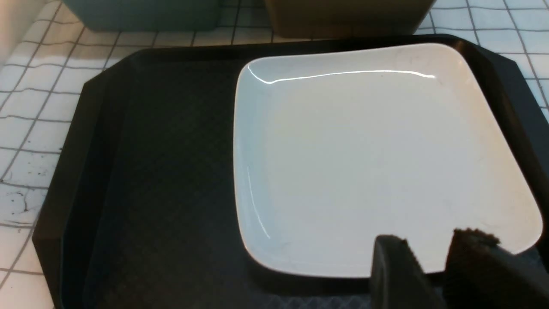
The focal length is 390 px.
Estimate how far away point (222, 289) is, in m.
0.308
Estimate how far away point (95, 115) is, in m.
0.381
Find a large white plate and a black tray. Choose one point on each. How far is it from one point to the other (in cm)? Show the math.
Large white plate: at (365, 159), depth ≈ 37.5 cm
Black tray: at (150, 180), depth ≈ 36.9 cm
Gap in the image plane ≈ 20.5 cm
Depth gap = 37.5 − 36.9 = 0.6 cm
Straight-line distance = √(gap in the image plane² + depth gap²) = √(20.5² + 0.6²) = 20.5 cm
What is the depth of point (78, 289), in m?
0.308
